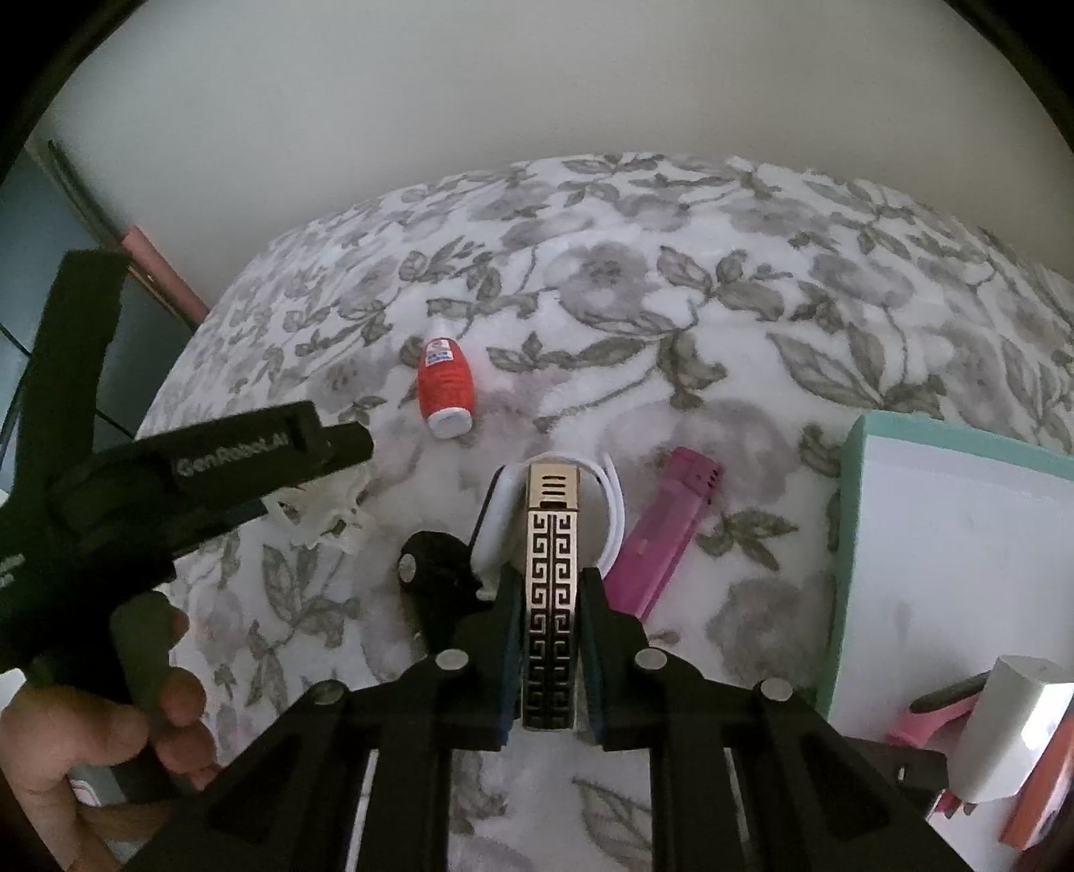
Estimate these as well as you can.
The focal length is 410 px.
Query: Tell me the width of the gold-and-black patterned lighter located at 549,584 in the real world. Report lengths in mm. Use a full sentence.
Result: To fit around the gold-and-black patterned lighter located at 549,584, the fingers should spread 14 mm.
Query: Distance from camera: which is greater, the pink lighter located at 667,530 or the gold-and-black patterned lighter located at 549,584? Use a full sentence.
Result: Of the pink lighter located at 667,530 and the gold-and-black patterned lighter located at 549,584, the one sitting further away is the pink lighter.
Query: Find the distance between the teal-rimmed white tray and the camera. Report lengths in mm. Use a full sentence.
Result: In camera coordinates, the teal-rimmed white tray has a depth of 105 mm.
